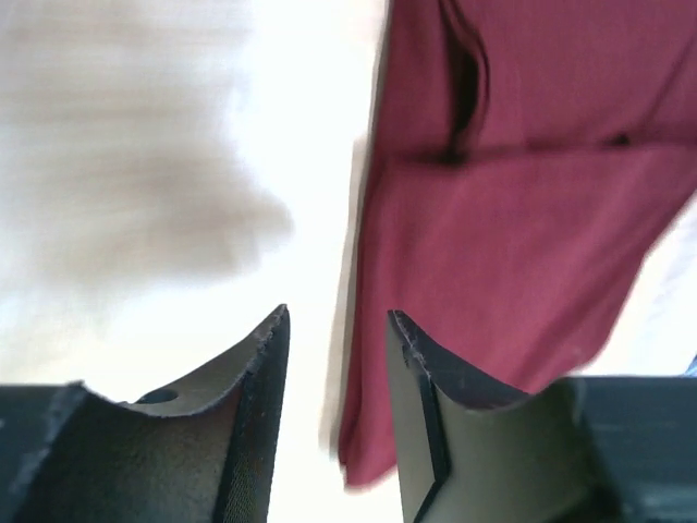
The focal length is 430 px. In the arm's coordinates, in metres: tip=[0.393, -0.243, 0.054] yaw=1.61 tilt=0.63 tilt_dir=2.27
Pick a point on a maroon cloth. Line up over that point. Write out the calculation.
Maroon cloth: pixel (534, 163)
Where the gripper would land: (296, 271)
Error right in the image ≈ 0.120 m
Error up in the image ≈ 0.031 m
Image right, in the arm's axes = (cos(yaw), sin(yaw)) = (cos(1.61), sin(1.61)) = (-0.039, 0.999)
Image up, in the arm's axes = (-sin(yaw), cos(yaw)) = (-0.999, -0.039)
Move = error right × image right + error up × image up = 0.120 × (-0.039, 0.999) + 0.031 × (-0.999, -0.039) = (-0.036, 0.119) m
Goal = tip + move = (0.393, -0.243) + (-0.036, 0.119) = (0.357, -0.124) m
Distance to move = √((-0.036)² + 0.119²) = 0.124 m
Lined up to begin with (within 0.02 m)? 0.124 ≥ 0.02, so no
